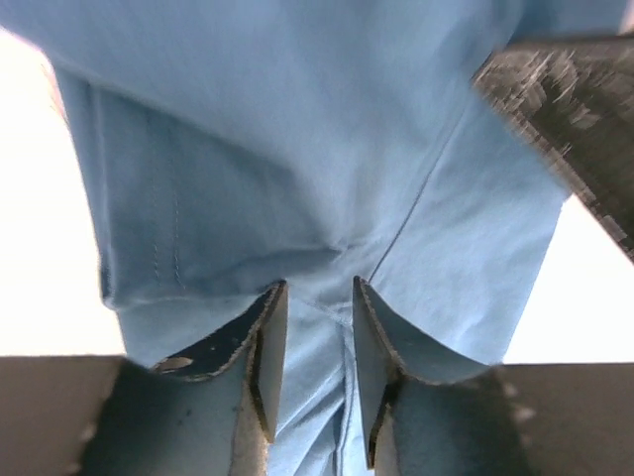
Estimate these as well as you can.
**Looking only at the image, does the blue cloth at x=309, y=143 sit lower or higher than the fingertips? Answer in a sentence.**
The blue cloth at x=309, y=143 is higher in the image.

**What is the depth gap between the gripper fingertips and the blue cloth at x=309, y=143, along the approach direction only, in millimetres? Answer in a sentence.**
In the pointing direction, the distance still to close between the jaws and the blue cloth at x=309, y=143 is 27 millimetres.

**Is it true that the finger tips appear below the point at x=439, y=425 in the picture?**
No.

